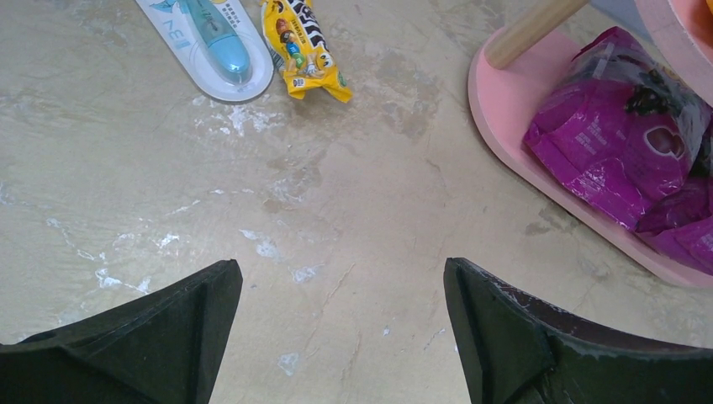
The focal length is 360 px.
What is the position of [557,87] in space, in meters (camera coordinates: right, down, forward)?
(0.192, -0.115, 0.351)

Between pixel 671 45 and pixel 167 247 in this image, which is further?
pixel 167 247

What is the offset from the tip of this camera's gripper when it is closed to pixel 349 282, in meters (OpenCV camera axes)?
(-0.003, 0.041, 0.162)

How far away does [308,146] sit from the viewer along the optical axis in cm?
32.2

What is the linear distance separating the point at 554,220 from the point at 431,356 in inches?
7.90

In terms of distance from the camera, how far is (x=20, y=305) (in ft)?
0.790

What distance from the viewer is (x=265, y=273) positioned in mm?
291

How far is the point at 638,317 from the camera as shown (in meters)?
0.400

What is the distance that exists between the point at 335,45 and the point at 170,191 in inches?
7.93

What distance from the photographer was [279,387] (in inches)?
10.98

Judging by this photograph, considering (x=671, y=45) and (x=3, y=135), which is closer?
(x=671, y=45)

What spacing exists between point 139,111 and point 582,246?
1.476 feet

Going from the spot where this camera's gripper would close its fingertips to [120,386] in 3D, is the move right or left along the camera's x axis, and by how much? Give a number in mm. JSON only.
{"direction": "left", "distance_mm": 42}

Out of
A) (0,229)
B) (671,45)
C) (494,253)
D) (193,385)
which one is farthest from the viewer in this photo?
(494,253)

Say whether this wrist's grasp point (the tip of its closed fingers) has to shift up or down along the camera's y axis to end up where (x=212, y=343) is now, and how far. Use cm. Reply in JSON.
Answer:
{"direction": "down", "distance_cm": 2.1}

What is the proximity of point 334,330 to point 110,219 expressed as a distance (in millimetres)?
191

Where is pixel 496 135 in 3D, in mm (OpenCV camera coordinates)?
(131, -69, 352)

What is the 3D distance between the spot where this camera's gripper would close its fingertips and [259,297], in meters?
0.164

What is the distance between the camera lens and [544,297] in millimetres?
367

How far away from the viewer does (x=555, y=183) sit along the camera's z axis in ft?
1.183

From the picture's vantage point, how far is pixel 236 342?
276 millimetres

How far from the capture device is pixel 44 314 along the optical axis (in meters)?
0.243

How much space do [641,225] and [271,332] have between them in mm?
366

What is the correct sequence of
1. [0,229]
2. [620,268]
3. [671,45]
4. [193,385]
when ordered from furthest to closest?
[620,268], [0,229], [671,45], [193,385]

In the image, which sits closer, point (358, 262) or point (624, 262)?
point (358, 262)

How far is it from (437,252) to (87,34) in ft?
1.134

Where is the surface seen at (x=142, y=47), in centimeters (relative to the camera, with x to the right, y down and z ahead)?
(-18.1, -13.0, 29.4)
